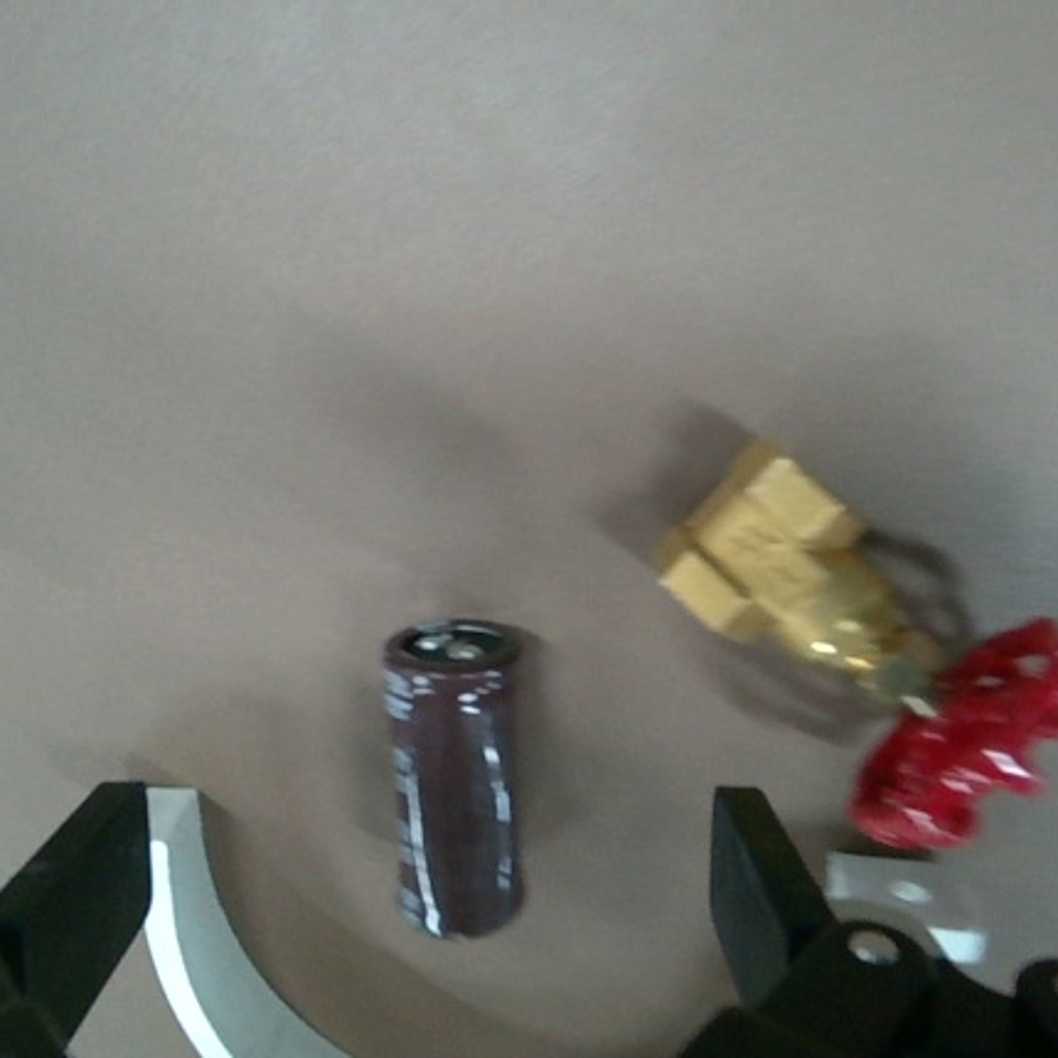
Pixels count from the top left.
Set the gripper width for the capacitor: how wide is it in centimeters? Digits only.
2.6
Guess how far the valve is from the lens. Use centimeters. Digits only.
17.9
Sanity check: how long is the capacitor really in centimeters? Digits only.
6.6
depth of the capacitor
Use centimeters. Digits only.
19.6
